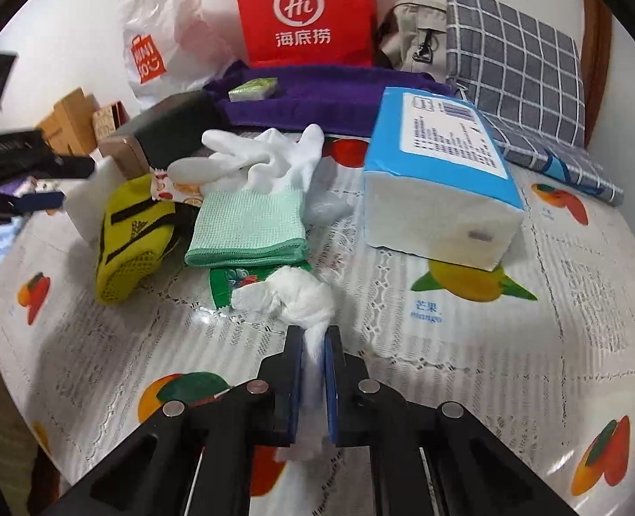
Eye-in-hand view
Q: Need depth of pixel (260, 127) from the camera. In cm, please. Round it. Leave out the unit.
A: 29
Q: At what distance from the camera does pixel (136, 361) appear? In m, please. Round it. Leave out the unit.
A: 0.12
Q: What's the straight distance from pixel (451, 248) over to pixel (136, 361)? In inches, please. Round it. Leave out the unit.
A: 8
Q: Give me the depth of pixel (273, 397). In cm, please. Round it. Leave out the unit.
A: 8
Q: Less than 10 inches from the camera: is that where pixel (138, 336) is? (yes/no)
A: yes
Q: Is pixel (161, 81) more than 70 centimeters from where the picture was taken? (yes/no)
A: no
